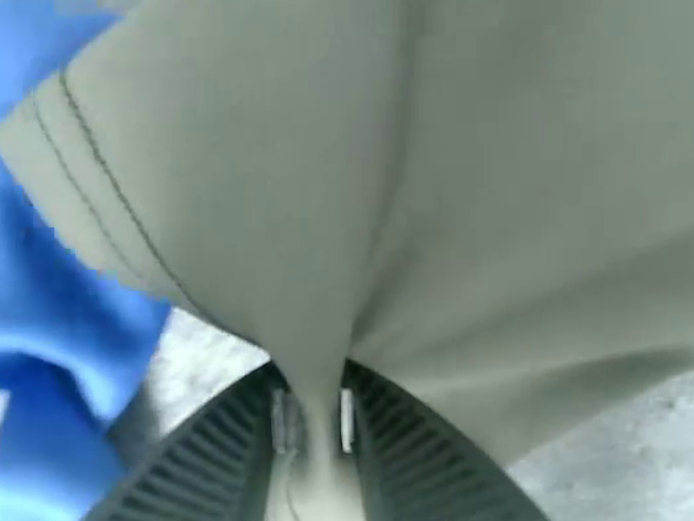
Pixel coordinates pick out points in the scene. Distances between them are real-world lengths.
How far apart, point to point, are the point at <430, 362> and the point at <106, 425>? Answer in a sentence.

Between the point at <430, 362> and the point at <106, 425>, the distance is 10.1 centimeters.

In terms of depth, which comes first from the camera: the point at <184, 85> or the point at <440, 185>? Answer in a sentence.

When the point at <184, 85> and the point at <440, 185> are compared by distance to the camera, the closer is the point at <184, 85>.

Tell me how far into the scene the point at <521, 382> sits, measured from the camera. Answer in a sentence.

The depth of the point at <521, 382> is 20.7 centimeters.

